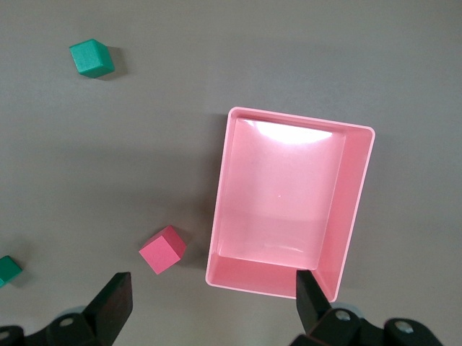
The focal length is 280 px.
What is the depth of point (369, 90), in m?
0.528
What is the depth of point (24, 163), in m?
0.584
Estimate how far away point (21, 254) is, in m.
0.621
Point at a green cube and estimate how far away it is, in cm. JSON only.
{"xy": [90, 54], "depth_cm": 49.2}
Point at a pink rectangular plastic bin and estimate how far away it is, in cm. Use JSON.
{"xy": [292, 174], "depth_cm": 56.0}
